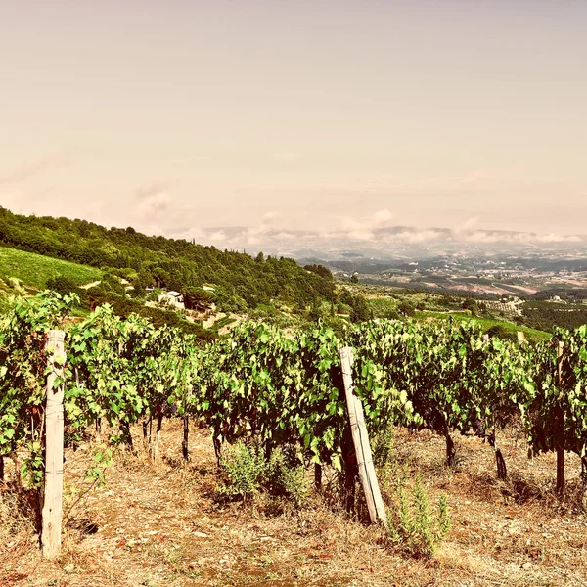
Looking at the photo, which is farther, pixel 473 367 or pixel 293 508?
pixel 473 367

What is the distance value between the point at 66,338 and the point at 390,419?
694 centimetres

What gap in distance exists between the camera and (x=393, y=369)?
41.6 feet

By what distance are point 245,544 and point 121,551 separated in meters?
2.18

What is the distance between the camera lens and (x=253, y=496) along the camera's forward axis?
9203 millimetres

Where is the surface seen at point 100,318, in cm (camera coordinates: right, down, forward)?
(-468, 60, 1016)

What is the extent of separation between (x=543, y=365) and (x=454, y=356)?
7.17ft

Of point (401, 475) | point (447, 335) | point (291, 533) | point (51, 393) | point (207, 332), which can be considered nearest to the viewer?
point (51, 393)

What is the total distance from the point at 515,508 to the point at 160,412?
10.1 m

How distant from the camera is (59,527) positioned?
6.88 meters

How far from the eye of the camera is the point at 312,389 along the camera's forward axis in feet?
29.0

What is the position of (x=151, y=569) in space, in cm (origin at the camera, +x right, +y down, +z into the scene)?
(-232, 451, 684)

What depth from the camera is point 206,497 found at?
10.1 metres

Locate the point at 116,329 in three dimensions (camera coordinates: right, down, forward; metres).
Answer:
(-5.27, 1.07, 12.52)

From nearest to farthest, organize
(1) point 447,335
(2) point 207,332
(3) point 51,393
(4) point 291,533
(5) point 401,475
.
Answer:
(3) point 51,393, (4) point 291,533, (5) point 401,475, (1) point 447,335, (2) point 207,332

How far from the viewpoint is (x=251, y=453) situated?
10273mm

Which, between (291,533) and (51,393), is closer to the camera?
(51,393)

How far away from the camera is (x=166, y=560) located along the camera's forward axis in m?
7.11

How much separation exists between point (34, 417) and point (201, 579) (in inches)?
157

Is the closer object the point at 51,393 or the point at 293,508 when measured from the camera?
the point at 51,393

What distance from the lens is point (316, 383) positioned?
346 inches

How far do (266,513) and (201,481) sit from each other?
119 inches

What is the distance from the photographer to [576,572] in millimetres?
6879
